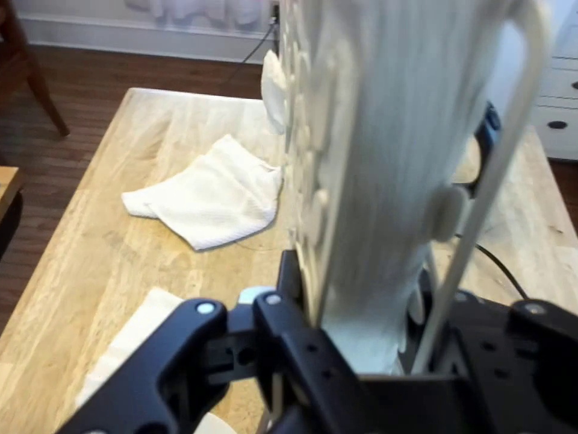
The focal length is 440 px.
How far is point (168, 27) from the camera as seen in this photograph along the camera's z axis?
93.42 inches

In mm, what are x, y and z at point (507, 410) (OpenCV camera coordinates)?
(38, 34, 79)

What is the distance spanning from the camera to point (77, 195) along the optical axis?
2.203ft

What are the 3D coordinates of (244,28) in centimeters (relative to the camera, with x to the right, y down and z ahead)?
(-23.4, -98.5, 231.1)

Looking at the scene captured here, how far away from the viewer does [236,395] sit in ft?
1.663

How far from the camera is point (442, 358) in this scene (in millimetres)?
122

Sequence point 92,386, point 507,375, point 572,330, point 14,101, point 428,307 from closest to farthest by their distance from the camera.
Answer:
point 507,375
point 572,330
point 428,307
point 92,386
point 14,101

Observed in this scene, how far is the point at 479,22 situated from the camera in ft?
0.269

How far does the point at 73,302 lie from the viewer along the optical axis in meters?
0.562

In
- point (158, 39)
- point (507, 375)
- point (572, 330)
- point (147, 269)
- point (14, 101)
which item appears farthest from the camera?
point (158, 39)

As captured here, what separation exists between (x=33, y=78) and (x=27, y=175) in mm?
423

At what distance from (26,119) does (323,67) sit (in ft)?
7.889

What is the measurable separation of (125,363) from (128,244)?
55.9 cm

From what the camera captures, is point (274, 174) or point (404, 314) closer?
point (404, 314)

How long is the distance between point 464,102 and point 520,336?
0.067 meters

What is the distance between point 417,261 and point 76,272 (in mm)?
574

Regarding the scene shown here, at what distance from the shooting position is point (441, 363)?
0.404ft

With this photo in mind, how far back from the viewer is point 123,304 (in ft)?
1.851

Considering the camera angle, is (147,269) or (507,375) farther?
(147,269)

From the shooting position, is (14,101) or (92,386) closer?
(92,386)

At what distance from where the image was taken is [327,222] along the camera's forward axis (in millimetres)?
113

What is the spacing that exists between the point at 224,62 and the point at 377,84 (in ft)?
8.417

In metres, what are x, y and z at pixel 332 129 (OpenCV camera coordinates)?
(0.010, -0.020, 0.100)
